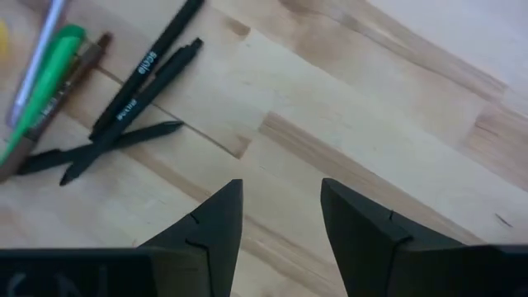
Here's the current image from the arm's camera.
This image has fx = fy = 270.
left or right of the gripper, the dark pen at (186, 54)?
For alignment with the dark pen at (186, 54), the direction of travel is left.

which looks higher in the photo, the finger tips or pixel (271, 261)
In the photo, the finger tips appear higher than pixel (271, 261).

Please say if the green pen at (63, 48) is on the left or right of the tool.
To center on the green pen at (63, 48), the arm must translate left.

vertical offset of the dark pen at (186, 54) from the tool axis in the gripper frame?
In gripper coordinates, the vertical correction needed to align with the dark pen at (186, 54) is 0.050 meters up.

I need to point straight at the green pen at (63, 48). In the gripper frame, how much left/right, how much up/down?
The alignment correction needed for the green pen at (63, 48) in gripper coordinates is 0.162 meters to the left and 0.055 meters up.

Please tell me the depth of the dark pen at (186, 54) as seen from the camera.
The z-distance from the camera to the dark pen at (186, 54) is 0.196 meters.

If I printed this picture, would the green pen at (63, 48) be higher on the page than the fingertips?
Yes.

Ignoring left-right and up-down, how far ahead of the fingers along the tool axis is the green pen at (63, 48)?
The fingertips would come level with the green pen at (63, 48) after a forward move of 0.120 meters.

